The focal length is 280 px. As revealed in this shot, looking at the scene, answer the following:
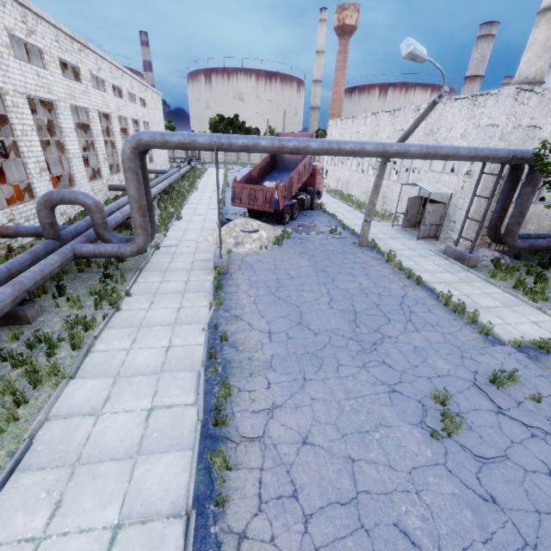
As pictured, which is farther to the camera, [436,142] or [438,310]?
[436,142]

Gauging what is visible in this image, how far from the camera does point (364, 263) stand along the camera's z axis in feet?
44.5

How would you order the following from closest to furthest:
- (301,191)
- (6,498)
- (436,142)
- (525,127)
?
(6,498), (525,127), (436,142), (301,191)

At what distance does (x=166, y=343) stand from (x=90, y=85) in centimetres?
2437

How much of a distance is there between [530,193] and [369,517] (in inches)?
596

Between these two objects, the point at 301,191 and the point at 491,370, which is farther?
the point at 301,191

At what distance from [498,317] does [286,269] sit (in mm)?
8066

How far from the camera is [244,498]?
176 inches

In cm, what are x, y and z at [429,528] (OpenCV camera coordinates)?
(236, 388, 423)

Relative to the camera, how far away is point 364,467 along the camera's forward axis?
16.4ft

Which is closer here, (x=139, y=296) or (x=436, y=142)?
(x=139, y=296)

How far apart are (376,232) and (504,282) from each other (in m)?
7.79

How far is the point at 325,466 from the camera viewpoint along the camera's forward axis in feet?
16.3

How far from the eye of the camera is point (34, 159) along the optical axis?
15.0m

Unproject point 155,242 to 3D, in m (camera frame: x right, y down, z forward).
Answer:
(-6.02, -1.66, 13.82)

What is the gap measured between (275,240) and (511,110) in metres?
12.7

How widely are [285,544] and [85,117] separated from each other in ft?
93.3

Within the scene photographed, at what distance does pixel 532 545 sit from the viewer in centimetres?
409

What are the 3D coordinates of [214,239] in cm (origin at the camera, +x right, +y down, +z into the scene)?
(-341, -201, 1548)

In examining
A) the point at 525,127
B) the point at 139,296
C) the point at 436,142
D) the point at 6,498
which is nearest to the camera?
the point at 6,498

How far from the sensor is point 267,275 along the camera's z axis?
39.3ft

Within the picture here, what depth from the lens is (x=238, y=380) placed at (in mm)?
6676

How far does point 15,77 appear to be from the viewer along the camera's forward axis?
45.2 ft
